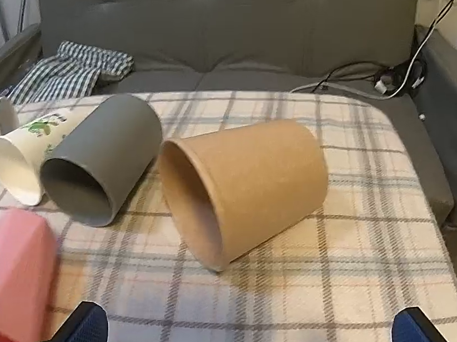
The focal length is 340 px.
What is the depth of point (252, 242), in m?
0.208
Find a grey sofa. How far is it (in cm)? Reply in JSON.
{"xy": [229, 1], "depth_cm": 80.2}
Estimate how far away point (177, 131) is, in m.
0.350
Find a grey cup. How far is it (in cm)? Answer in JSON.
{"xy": [104, 164], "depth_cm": 22.4}
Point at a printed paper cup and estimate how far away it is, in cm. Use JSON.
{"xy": [27, 160], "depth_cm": 23.7}
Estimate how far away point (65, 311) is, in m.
0.203
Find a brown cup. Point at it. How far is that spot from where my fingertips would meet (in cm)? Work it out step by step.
Where the fingertips would meet: at (255, 301), depth: about 12.9 cm
Brown cup: at (245, 190), depth: about 18.7 cm
Ahead = object depth - fingertip depth = 18.7 - 12.9 = 5.8 cm
Right of the fingertips: about -0.5 cm
Down from the fingertips: about -4.6 cm
Straight-line distance = sqrt(ahead^2 + right^2 + down^2) = sqrt(5.8^2 + (-0.5)^2 + (-4.6)^2) = 7.4 cm
